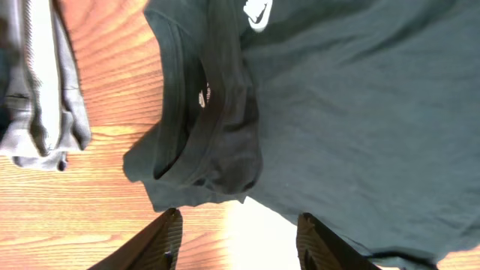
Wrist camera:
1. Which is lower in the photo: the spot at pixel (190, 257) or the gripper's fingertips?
The spot at pixel (190, 257)
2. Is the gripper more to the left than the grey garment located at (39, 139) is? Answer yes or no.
No
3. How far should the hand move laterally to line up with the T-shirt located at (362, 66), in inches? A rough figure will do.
4 in right
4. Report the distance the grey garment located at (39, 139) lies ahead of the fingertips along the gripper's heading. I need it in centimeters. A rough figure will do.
13 cm
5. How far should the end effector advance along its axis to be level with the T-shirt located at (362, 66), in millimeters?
159 mm
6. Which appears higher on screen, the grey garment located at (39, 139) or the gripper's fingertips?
The grey garment located at (39, 139)
